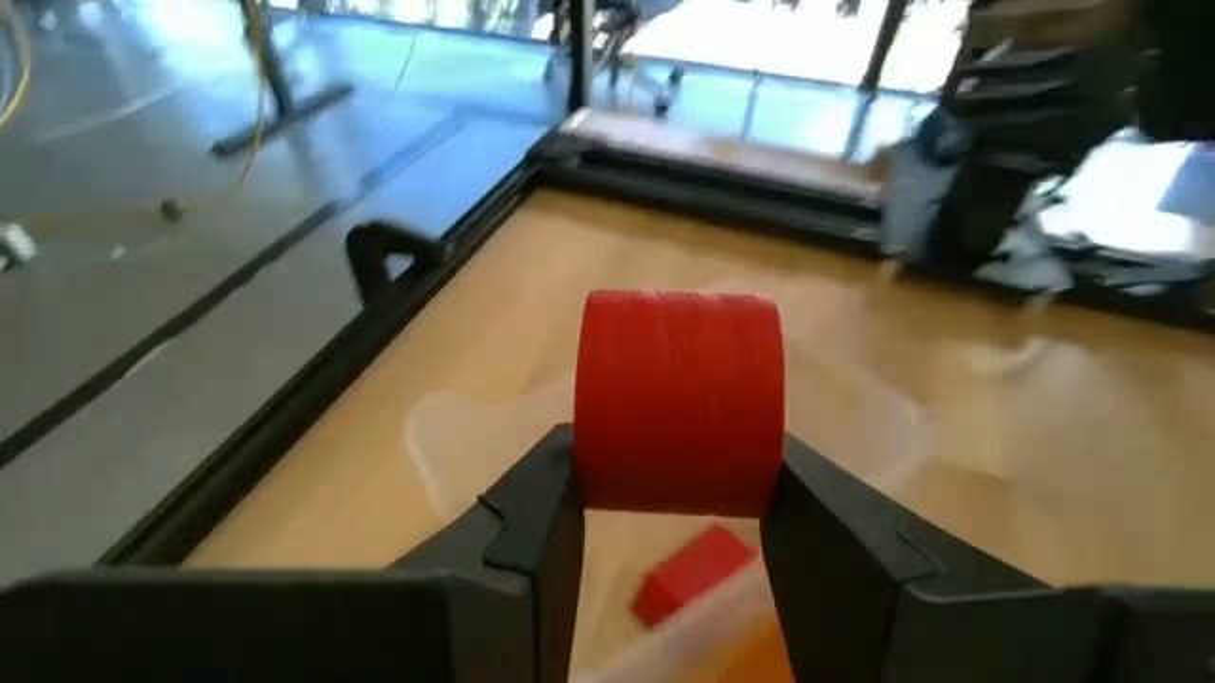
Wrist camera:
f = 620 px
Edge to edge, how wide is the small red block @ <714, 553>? It measures about 20 mm.
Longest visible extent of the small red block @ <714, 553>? close to 57 mm
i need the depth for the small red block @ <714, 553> Looks like 278 mm.
